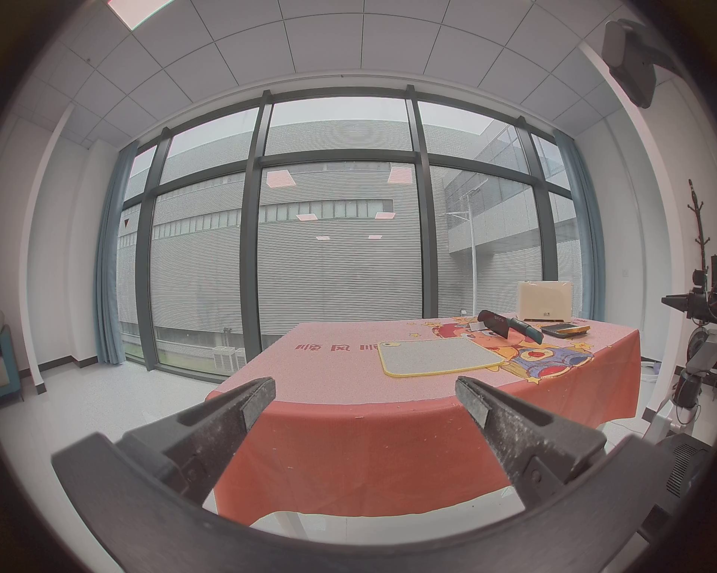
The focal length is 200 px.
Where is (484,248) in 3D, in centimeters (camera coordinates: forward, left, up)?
(156.6, -115.2, 33.6)

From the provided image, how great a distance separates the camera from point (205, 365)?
156.3cm

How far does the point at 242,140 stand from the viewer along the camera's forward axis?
1.475 metres

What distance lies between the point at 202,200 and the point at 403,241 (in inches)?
76.95

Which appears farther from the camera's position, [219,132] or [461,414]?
[219,132]

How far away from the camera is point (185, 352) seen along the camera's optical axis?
1.551 metres

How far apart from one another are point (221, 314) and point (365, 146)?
6.536ft

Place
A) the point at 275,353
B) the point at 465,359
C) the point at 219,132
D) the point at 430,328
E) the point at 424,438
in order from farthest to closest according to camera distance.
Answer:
the point at 219,132
the point at 430,328
the point at 275,353
the point at 465,359
the point at 424,438

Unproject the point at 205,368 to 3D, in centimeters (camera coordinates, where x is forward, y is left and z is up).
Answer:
(156.5, 151.0, -83.7)

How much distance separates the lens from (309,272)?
5.180 ft

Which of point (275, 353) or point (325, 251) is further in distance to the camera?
point (325, 251)

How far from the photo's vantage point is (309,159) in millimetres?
1506

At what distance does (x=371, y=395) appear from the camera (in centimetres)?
26.3

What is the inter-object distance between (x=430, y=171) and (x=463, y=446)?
6.246 feet

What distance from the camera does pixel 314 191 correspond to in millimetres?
1564

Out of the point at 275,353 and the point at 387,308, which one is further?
the point at 387,308

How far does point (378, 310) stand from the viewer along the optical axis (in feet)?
5.193

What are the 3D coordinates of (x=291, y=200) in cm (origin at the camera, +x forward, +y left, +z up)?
(156.5, 56.6, 73.5)

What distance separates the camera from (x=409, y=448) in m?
0.211

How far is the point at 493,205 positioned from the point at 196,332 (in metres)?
3.107

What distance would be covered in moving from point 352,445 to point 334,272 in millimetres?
1417

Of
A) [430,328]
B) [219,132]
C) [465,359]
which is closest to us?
[465,359]

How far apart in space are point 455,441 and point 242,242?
67.64 inches
